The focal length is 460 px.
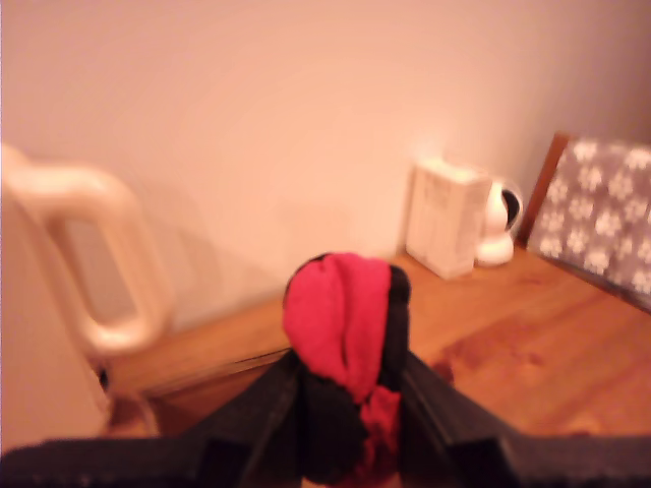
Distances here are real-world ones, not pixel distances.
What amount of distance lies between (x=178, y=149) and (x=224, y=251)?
133 mm

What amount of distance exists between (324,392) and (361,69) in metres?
0.476

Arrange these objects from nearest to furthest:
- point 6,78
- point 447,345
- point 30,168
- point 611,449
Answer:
1. point 611,449
2. point 30,168
3. point 6,78
4. point 447,345

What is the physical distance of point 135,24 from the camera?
0.375m

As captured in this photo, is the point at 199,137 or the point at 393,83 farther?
the point at 393,83

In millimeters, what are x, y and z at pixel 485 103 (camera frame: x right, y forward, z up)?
(219, 643, 202)

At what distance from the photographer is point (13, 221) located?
0.285 m

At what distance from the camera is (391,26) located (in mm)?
505

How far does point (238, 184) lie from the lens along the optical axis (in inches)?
19.50

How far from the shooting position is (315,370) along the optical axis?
95 millimetres

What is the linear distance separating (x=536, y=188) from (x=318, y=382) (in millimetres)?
701

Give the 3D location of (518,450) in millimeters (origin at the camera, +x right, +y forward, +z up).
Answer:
(22, 54, -24)

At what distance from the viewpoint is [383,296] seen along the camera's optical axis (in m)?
0.099

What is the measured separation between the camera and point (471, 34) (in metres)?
0.570

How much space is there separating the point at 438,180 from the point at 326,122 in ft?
0.580

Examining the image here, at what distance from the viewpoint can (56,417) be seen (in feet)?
1.169

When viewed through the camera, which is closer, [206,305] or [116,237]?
[116,237]

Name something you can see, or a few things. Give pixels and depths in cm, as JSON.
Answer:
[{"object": "footbag", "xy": [344, 329], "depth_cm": 9.8}, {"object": "appliance handle", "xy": [103, 259], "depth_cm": 37.0}]
